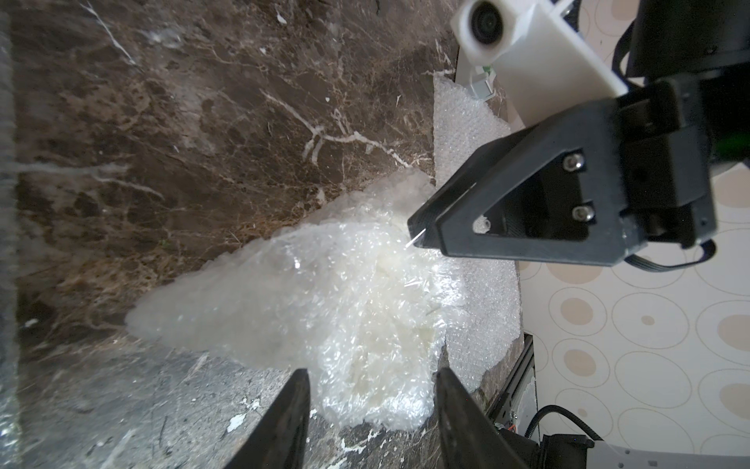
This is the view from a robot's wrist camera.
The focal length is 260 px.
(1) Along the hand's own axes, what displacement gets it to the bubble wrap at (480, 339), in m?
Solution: Right by 0.172 metres, down by 0.235 metres and forward by 0.235 metres.
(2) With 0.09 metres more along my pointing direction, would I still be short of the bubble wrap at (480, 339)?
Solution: Yep.
